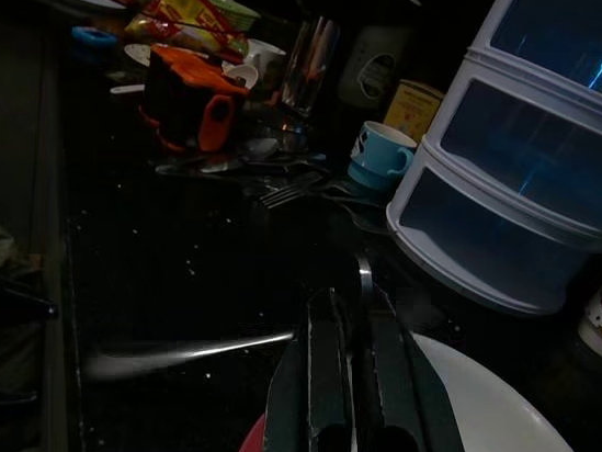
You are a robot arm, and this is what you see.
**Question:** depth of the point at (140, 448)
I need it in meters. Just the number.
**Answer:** 0.207

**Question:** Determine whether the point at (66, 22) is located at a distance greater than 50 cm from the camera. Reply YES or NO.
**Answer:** YES

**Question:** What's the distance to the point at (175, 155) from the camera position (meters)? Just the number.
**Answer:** 0.503

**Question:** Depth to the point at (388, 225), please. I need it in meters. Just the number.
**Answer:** 0.528

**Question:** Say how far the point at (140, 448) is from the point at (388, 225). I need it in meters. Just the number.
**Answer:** 0.382

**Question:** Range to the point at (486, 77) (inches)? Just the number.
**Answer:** 16.9

